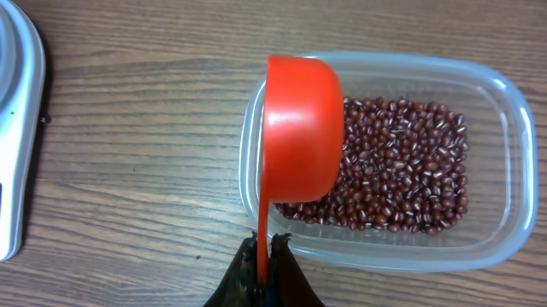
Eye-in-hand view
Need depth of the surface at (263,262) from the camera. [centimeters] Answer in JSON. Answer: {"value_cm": 7.4}
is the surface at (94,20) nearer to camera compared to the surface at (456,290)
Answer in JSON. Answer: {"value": false}
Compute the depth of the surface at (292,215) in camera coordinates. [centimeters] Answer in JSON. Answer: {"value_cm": 18.4}
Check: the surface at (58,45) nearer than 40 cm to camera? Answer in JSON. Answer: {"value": true}
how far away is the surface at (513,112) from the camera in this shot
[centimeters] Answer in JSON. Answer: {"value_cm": 15.3}
